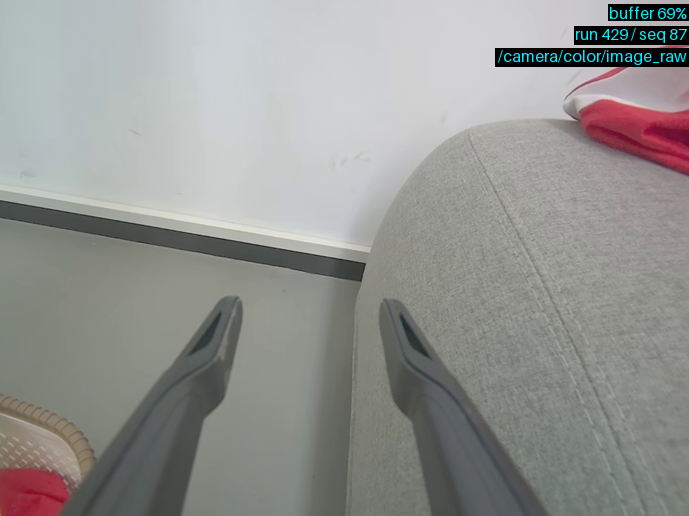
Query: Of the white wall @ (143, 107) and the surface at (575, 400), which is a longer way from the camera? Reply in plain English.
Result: The white wall @ (143, 107) is farther.
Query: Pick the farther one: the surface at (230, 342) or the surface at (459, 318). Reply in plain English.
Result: The surface at (459, 318), it's more distant.
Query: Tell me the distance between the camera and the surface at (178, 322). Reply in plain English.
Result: Depth: 46.1 centimetres.
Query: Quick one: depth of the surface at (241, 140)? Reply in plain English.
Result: Somewhere near 45.9 centimetres.
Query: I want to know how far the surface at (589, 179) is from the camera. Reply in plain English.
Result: The camera is 19.6 centimetres from the surface at (589, 179).
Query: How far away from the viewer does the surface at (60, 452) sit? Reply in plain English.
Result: That's 21.1 centimetres.
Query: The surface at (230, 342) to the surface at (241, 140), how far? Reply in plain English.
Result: The distance is about 42.4 centimetres.
